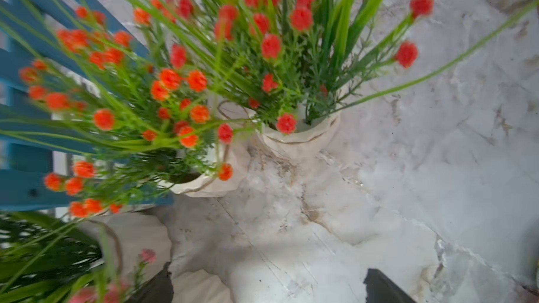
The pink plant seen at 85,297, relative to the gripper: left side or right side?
That's left.
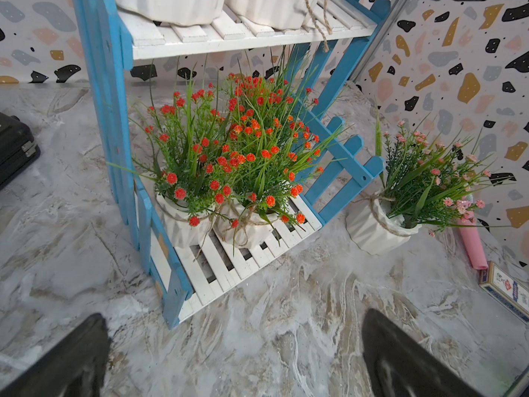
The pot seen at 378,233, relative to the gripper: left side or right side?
That's right.
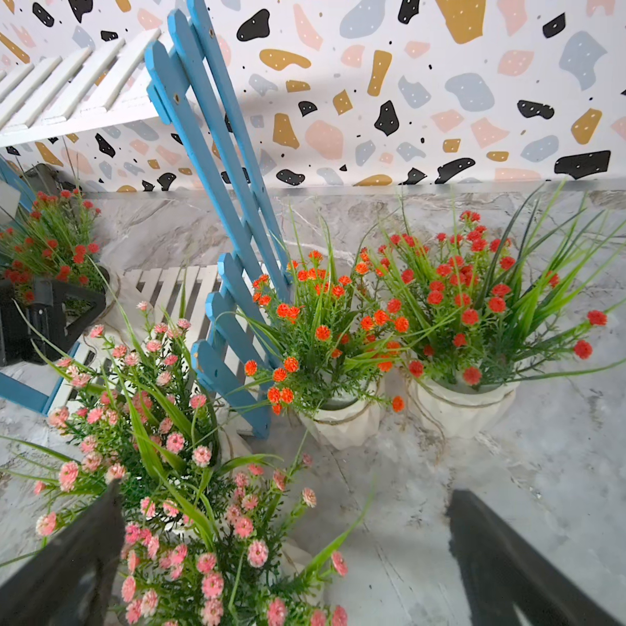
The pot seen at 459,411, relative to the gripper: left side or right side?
That's right.
